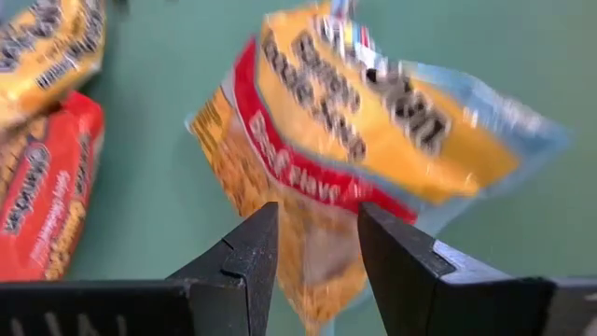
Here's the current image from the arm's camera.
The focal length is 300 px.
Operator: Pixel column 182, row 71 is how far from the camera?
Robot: 20.9 cm
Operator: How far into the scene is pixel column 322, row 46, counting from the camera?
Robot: 11.3 cm
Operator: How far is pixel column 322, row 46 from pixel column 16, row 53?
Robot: 19.4 cm
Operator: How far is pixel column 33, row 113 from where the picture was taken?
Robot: 17.5 cm
